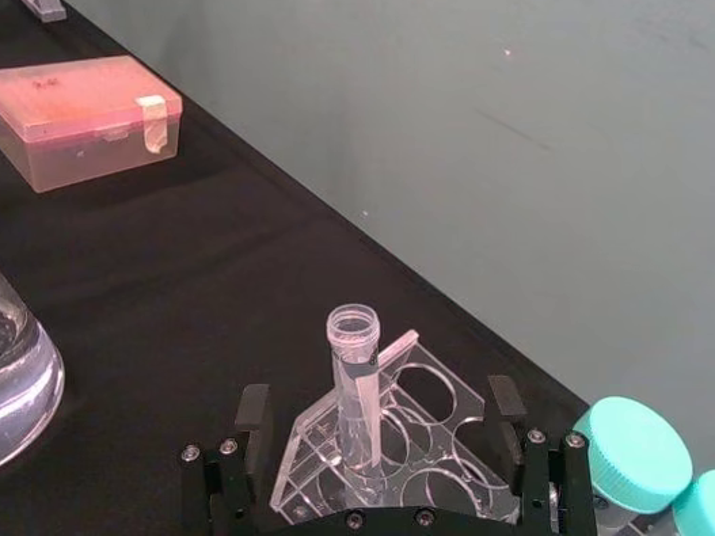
Quick one: depth of the test tube at pixel [352, 324] in millimetres? Roughly is fine. Just the number. 193
How wide do my fingers need to spread to hold the test tube at pixel [352, 324] in millimetres? Roughly is fine. Just the number. 15
